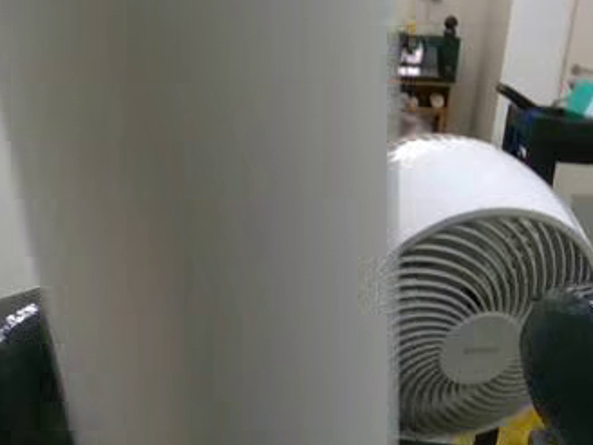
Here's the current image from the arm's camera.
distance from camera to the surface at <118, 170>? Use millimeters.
~60 millimeters
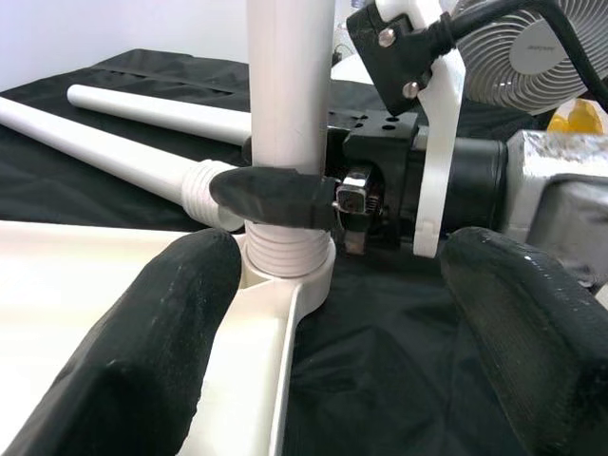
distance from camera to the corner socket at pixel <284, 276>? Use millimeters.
~200 millimeters
